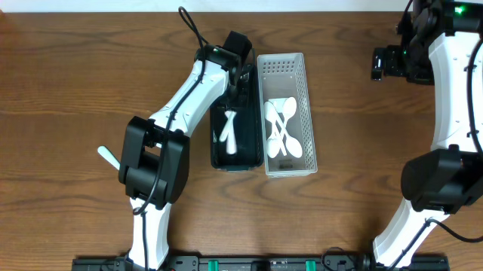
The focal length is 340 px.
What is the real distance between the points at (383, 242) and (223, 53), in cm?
47.2
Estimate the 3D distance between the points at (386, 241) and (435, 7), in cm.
41.8
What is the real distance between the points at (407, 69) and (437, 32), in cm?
15.9
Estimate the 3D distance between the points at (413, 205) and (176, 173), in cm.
36.9
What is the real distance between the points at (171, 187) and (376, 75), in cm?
48.0
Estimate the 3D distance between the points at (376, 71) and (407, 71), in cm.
6.1
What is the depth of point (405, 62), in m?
0.656
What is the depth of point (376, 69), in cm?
71.8
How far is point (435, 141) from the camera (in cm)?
49.7
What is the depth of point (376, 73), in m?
0.717
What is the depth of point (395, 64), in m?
0.689
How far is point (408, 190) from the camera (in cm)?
53.3
